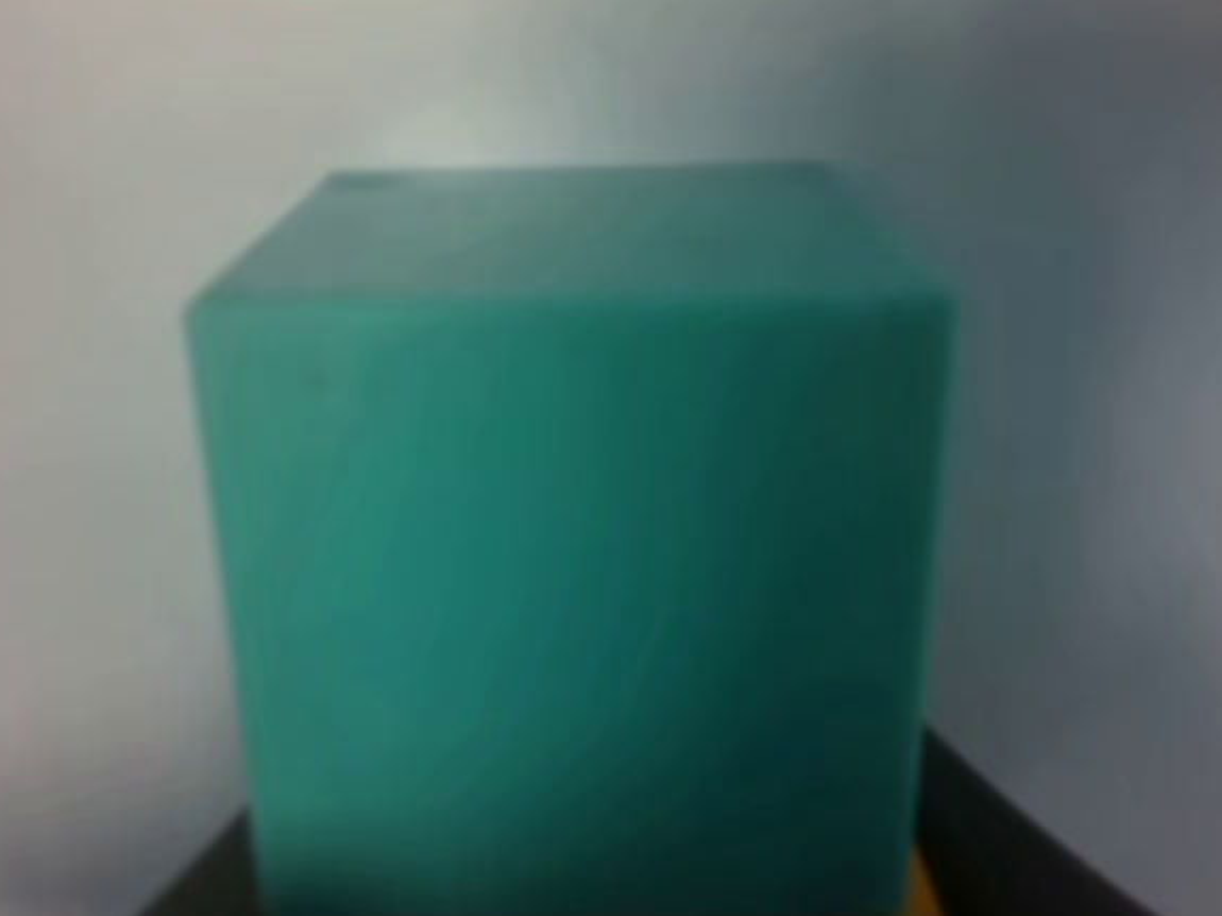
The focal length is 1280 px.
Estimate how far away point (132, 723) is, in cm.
11.5
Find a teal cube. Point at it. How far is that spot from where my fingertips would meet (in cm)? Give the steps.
Where the fingertips would meet: pixel (598, 772), depth ≈ 12.0 cm
Teal cube: pixel (572, 540), depth ≈ 7.0 cm
Forward = object depth - fingertip depth = 7.0 - 12.0 = -5.0 cm
Right of the fingertips ≈ -0.3 cm
Down from the fingertips ≈ -2.5 cm
Straight-line distance = √(forward² + right² + down²) = √((-5.0)² + (-0.3)² + (-2.5)²) = 5.6 cm
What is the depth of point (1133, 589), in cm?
11.4
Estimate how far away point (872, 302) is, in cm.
6.4
